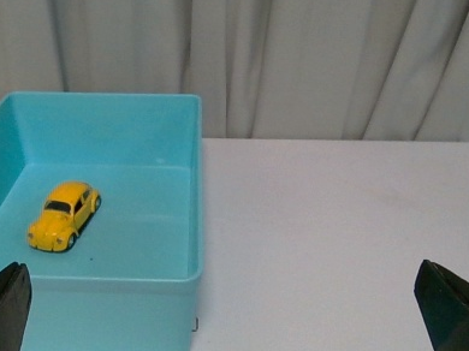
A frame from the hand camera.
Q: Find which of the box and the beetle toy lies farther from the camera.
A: the beetle toy
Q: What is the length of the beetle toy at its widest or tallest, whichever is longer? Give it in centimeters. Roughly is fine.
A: 8 cm
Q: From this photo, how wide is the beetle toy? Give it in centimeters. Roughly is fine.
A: 4 cm
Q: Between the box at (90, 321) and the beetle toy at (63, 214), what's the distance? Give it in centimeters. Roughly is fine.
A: 15 cm
